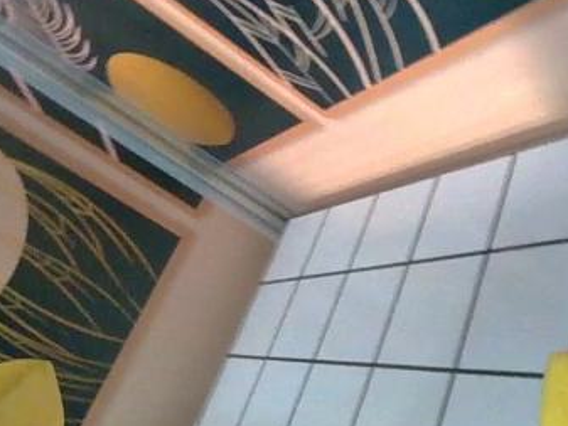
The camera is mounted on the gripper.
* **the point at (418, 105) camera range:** 619 millimeters.
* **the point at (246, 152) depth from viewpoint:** 856 millimeters.
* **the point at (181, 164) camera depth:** 902 millimeters.
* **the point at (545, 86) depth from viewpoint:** 527 millimeters.
